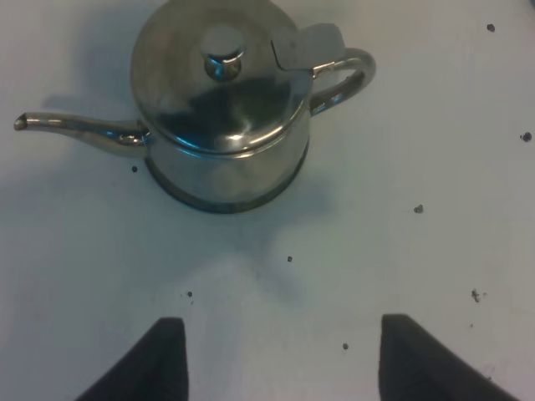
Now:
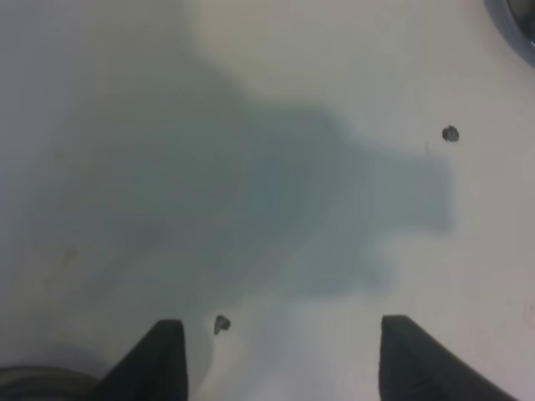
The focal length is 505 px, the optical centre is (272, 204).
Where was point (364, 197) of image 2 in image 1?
[438, 42]
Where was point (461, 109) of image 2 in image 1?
[499, 17]
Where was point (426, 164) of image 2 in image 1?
[476, 37]
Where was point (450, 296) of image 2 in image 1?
[472, 108]
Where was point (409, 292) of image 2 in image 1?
[450, 99]
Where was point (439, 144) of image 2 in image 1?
[484, 29]
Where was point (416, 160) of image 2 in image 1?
[471, 33]
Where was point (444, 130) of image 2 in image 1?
[489, 23]
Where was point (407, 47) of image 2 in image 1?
out of view
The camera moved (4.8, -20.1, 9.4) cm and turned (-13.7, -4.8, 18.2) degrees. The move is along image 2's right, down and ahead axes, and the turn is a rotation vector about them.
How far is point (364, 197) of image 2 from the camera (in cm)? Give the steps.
Same point in image 1: (438, 42)
Lens distortion: small
With the camera's turn undone = (438, 42) rotated by (13.7, 4.8, -18.2) degrees = (421, -172)
Shift in y = -172 - 197 = -369 px
Pixels from centre = -172 - 204 = -376 px
Depth = (focal length * move down - pixels from centre * move ahead) / shift = (505 * (-20.1) - (-376) * 9.4) / (-369) = (-10150.5 - (-3534.4)) / (-369) = -6616.1 / (-369) = 17.9 cm
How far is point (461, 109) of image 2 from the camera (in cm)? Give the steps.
Same point in image 1: (499, 17)
Lens distortion: small
With the camera's turn undone = (499, 17) rotated by (13.7, 4.8, -18.2) degrees = (485, -233)
Shift in y = -233 - 109 = -342 px
Pixels from centre = -233 - 204 = -437 px
Depth = (focal length * move down - pixels from centre * move ahead) / shift = (505 * (-20.1) - (-437) * 9.4) / (-342) = (-10150.5 - (-4107.8)) / (-342) = -6042.7 / (-342) = 17.7 cm
